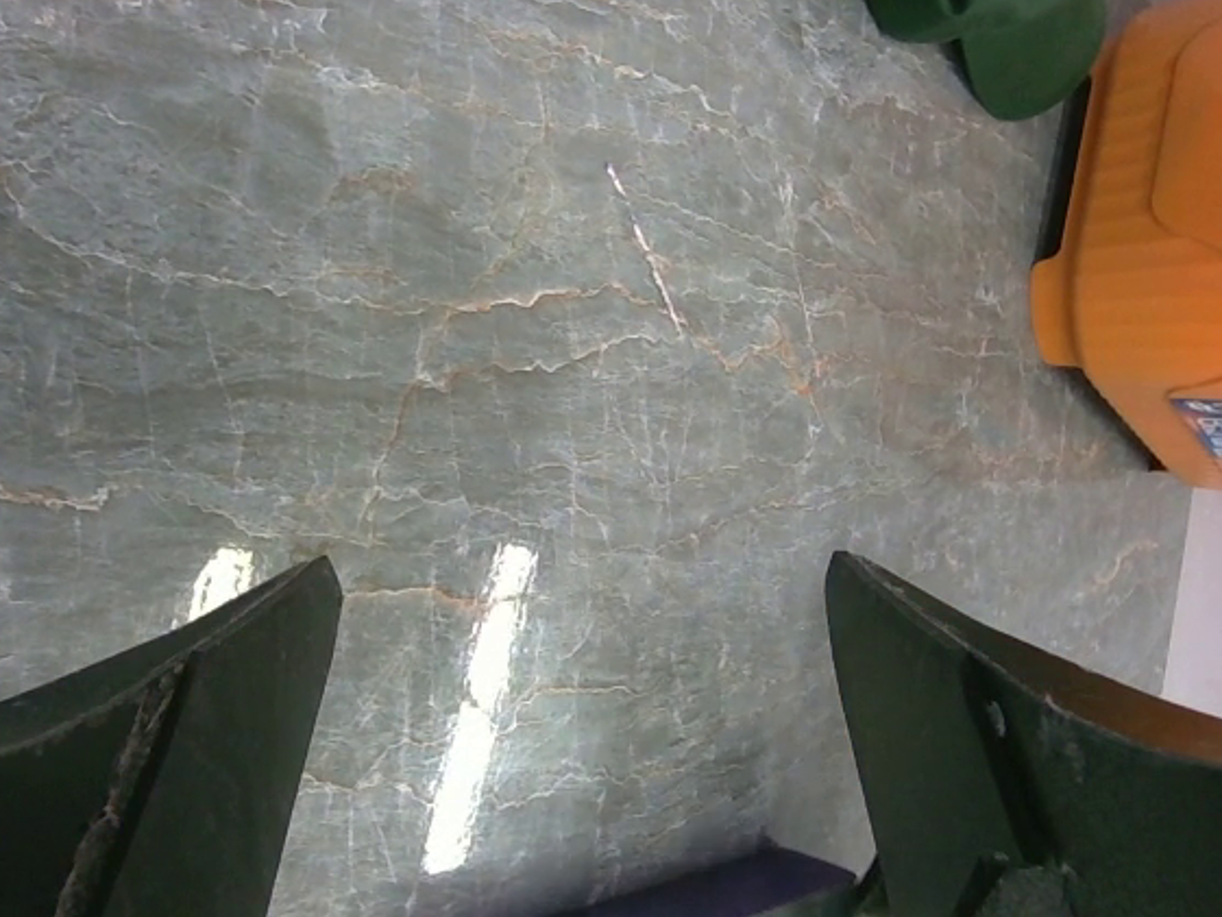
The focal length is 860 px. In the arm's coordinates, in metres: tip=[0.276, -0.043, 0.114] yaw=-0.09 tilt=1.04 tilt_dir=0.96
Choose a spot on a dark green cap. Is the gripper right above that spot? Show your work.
Dark green cap: pixel (1020, 5)
Going straight down, the gripper lands at: (325, 530)
Gap right in the picture ~ 0.297 m
Gap up in the picture ~ 0.217 m
Picture right, in the arm's axes = (cos(yaw), sin(yaw)) = (cos(-0.09), sin(-0.09)) = (0.996, -0.090)
Picture up, in the arm's axes = (-sin(yaw), cos(yaw)) = (0.090, 0.996)
Move = gap right * picture right + gap up * picture up = 0.297 * (0.996, -0.090) + 0.217 * (0.090, 0.996) = (0.315, 0.189) m
Goal = tip + move = (0.276, -0.043) + (0.315, 0.189) = (0.591, 0.146) m
Distance to move = sqrt(0.315**2 + 0.189**2) = 0.367 m
Lined up (within 0.02 m)? 0.367 >= 0.02, so no
